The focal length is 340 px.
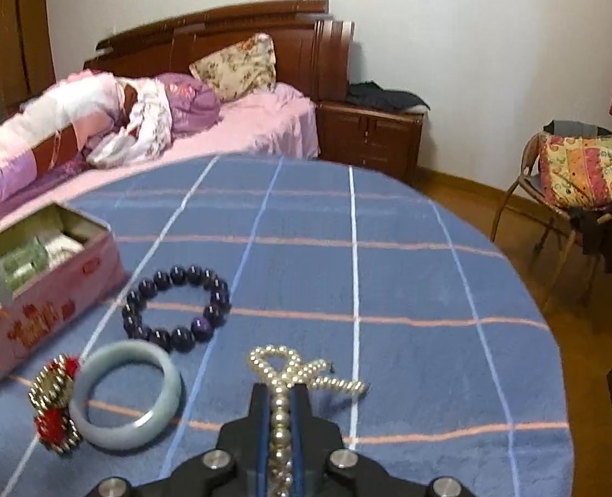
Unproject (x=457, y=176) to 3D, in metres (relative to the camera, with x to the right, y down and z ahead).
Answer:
(0.952, -0.484, 1.950)

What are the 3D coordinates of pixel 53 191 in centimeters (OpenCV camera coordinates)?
(-74.4, -21.1, 79.9)

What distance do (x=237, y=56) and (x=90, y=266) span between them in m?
1.712

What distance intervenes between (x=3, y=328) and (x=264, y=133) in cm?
114.2

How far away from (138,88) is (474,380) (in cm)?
133.0

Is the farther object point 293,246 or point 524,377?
point 293,246

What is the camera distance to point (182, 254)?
0.932 ft

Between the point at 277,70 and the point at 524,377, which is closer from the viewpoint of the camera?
the point at 524,377

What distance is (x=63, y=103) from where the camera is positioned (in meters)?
0.765

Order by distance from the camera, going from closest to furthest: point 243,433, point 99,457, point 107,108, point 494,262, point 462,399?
point 243,433, point 99,457, point 462,399, point 494,262, point 107,108

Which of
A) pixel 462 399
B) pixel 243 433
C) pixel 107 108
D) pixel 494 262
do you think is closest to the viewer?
pixel 243 433

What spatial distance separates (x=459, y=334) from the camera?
21.0 centimetres

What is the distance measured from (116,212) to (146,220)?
5.5 cm

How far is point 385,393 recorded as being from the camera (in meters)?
0.175

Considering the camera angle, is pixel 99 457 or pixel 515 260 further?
pixel 515 260

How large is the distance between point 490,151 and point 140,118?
1.860 m

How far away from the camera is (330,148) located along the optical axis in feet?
5.547

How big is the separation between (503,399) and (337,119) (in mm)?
1626

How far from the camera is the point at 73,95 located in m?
0.795

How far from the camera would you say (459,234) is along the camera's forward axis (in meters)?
0.312

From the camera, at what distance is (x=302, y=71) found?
1.651 m

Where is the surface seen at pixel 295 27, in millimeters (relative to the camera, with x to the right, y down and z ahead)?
(-26, -1233, 1570)

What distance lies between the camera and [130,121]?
97.7cm
